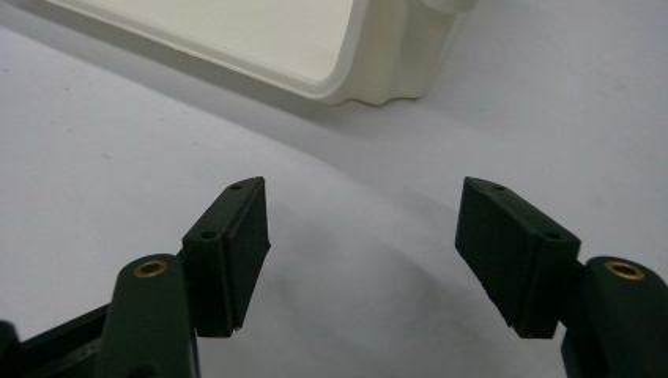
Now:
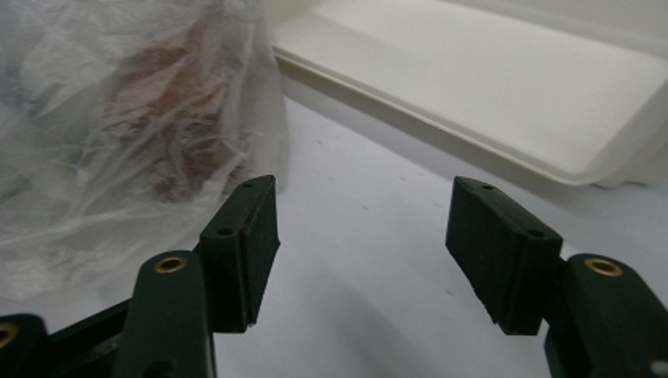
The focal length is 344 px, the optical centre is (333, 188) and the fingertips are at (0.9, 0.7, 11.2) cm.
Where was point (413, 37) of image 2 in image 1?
out of view
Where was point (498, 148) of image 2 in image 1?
[247, 68]
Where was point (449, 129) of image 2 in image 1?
[199, 54]
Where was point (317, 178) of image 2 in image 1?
[52, 130]
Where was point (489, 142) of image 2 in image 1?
[237, 62]
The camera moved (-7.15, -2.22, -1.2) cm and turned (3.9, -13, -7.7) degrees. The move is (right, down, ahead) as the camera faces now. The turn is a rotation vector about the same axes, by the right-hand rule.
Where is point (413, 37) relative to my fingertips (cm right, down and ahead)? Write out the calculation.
Match in image 1: out of view, so can't triangulate
Estimated depth ≈ 26.8 cm
Right of the camera ≈ 6.3 cm
Down from the camera ≈ -11.9 cm
From the fingertips = (right, down, depth) - fingertips = (6.3, -11.9, 26.8) - (0.9, 0.7, 11.2) = (5.4, -12.6, 15.6) cm
Between the fingers? no
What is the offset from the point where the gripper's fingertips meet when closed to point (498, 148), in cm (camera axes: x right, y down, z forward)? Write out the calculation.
Match in image 1: (247, 68)
Lens distortion: small
With the camera's turn undone = (247, 68) rotated by (-3.9, 13, 7.7) degrees = (342, 92)
Shift in x = 342 - 498 = -156 px
Pixels from centre = 342 - 333 = 9 px
Depth = (focal length × move right - pixels from centre × move ahead) / shift = (344 × (-7.15) - 9 × (-1.2)) / (-156) = (-2459.6 - (-10.8)) / (-156) = -2448.8 / (-156) = 15.7 cm
Right of the camera = (x - centre x) × depth / focal length = (498 - 333) × 15.7 / 344 = 7.5 cm
Down from the camera = (y - centre y) × depth / focal length = (148 - 188) × 15.7 / 344 = -1.8 cm
From the fingertips = (right, down, depth) - fingertips = (7.5, -1.8, 15.7) - (0.9, 0.7, 11.2) = (6.6, -2.5, 4.5) cm
Between the fingers? no
